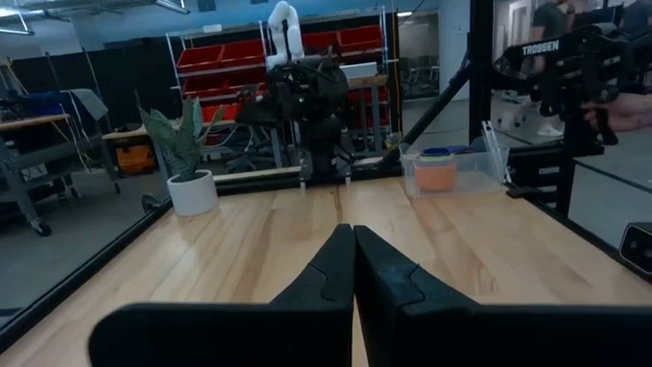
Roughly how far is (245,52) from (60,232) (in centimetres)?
249.0

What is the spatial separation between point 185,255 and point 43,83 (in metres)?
4.474

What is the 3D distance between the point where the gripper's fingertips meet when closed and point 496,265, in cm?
37.7

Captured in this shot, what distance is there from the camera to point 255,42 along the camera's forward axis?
3657 mm

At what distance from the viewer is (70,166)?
3209 millimetres

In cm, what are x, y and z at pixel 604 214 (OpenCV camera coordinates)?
(181.1, 18.1, 213.5)

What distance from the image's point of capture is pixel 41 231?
273.1 cm

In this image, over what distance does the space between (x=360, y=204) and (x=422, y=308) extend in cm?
59.6

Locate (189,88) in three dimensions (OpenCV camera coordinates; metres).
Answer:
(-1.576, -1.126, 3.749)

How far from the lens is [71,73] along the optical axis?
3.711 m

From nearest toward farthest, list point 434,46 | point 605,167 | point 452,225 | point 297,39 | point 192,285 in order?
point 192,285 → point 452,225 → point 297,39 → point 605,167 → point 434,46

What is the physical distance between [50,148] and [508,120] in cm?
537.8

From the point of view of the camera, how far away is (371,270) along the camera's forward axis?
79mm

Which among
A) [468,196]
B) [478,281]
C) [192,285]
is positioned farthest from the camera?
[468,196]

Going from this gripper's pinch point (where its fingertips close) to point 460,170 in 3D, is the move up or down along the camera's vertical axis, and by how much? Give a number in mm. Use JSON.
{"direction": "up", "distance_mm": 50}

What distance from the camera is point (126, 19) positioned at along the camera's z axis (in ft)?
12.485

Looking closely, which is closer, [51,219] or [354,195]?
[354,195]

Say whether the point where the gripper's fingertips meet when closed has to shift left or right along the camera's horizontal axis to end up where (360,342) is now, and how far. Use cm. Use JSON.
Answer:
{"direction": "right", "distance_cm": 2.2}

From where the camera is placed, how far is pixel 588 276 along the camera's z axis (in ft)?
1.231

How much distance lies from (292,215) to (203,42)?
3.819 meters

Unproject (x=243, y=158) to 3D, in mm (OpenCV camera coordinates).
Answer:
(-934, -315, 3671)

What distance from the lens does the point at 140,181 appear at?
13.055 ft

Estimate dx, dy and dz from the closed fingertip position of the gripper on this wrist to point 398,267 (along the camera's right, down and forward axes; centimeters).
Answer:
(0.6, -0.1, -3.5)

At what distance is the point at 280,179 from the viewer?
809 millimetres

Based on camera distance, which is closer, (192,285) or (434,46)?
(192,285)

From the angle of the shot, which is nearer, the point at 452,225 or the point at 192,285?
the point at 192,285

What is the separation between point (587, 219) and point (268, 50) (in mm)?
3264
